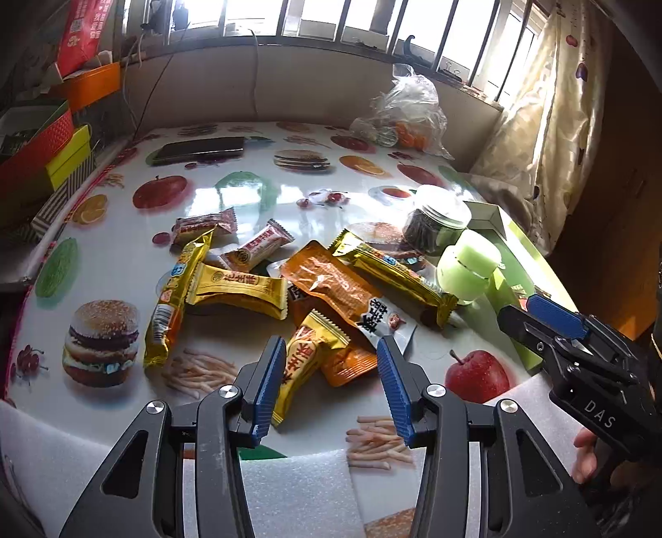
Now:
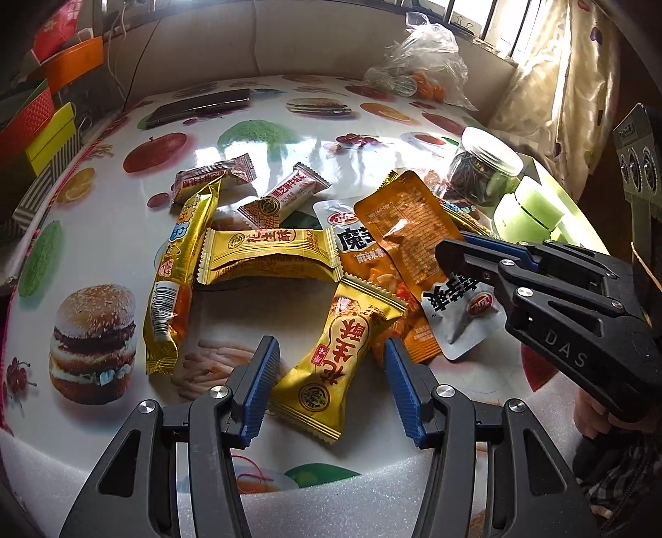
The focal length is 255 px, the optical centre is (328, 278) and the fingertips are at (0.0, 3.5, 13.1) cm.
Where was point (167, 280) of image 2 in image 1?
[166, 304]
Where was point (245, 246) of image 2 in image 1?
[223, 282]
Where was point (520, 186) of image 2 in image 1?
[459, 240]
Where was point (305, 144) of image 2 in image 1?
[282, 199]
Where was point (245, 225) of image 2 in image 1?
[224, 268]
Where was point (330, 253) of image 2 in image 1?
[281, 298]
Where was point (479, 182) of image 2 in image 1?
[427, 235]
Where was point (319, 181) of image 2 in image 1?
[285, 236]
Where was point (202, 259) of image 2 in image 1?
[191, 285]
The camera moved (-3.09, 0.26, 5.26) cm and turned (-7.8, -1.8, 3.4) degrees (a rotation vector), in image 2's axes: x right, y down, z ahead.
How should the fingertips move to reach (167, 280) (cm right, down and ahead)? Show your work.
In image 1: (166, 304)
Lens distortion: too large to triangulate
Depth ≈ 11.1 cm
Right of the camera ≈ -8.2 cm
Down from the camera ≈ 0.1 cm
Offset = (right, down, depth) - fingertips = (-8.2, 0.1, 11.1) - (0.0, 3.5, 13.1) = (-8.2, -3.4, -2.0) cm
Between the fingers? no
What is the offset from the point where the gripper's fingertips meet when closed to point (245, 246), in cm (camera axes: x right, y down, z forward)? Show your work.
In image 1: (223, 282)
Lens distortion: too large to triangulate
Depth ≈ 13.4 cm
Right of the camera ≈ -4.5 cm
Down from the camera ≈ -1.8 cm
Offset = (right, down, depth) - fingertips = (-4.5, -1.8, 13.4) - (0.0, 3.5, 13.1) = (-4.5, -5.3, 0.3) cm
Between the fingers? no
